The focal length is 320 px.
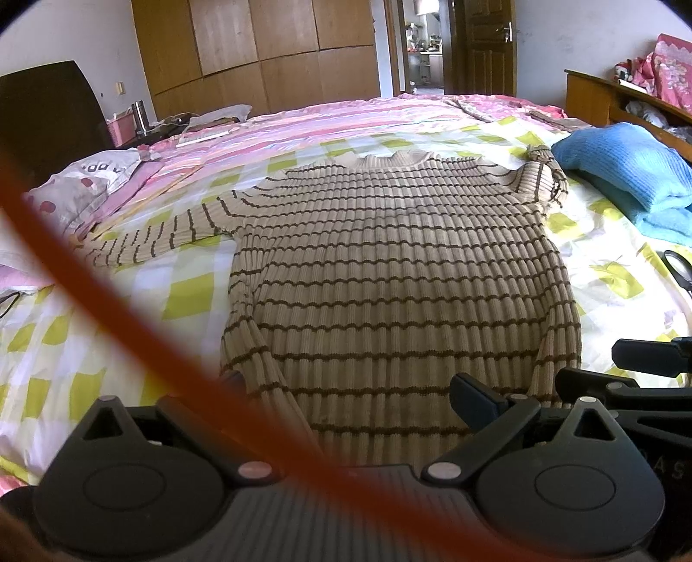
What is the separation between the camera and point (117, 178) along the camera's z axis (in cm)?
64.2

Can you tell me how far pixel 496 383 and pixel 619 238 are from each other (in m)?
0.30

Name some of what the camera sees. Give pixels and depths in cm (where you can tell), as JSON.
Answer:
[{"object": "checked bedsheet", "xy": [182, 285], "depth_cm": 31.7}, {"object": "orange cord", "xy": [126, 315]}]

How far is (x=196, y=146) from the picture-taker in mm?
944

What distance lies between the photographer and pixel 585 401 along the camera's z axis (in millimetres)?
77

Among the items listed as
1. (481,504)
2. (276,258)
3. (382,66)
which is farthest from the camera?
(382,66)

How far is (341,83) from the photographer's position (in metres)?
1.97

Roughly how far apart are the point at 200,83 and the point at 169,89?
0.24 m

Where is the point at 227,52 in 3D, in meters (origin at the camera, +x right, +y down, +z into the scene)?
(-0.838, -1.716, 1.623)

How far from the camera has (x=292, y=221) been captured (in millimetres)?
368

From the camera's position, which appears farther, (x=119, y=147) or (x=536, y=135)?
(x=119, y=147)

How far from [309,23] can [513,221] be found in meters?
2.27

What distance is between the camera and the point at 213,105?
1.87 meters

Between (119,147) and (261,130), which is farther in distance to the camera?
(119,147)

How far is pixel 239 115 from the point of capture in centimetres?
128.9

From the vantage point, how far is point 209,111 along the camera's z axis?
6.204 ft

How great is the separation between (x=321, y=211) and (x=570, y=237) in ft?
1.00

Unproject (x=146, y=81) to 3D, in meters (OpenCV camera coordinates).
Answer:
(-1.468, -1.591, 1.585)
